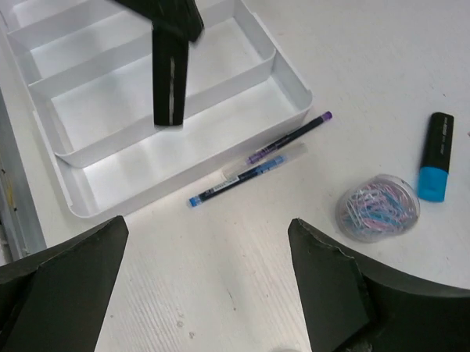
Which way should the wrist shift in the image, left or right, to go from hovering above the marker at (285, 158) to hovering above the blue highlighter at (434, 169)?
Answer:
right
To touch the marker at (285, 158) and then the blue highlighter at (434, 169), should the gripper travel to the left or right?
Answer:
right
